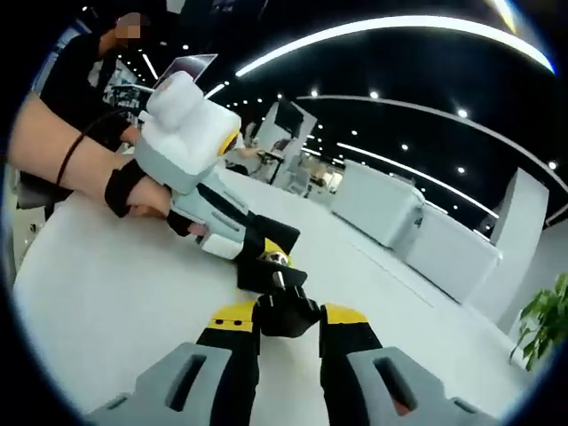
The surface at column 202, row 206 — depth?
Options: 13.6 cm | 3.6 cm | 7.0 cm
13.6 cm
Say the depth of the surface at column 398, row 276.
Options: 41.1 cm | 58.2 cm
41.1 cm
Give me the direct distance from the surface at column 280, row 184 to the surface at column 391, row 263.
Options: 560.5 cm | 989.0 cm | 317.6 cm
317.6 cm
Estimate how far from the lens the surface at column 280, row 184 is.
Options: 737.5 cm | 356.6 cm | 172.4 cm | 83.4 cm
356.6 cm
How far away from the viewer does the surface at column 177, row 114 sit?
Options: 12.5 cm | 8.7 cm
8.7 cm
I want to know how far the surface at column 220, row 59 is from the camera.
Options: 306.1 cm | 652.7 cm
306.1 cm
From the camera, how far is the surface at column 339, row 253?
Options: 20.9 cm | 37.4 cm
37.4 cm
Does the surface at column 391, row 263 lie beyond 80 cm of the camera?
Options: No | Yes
No
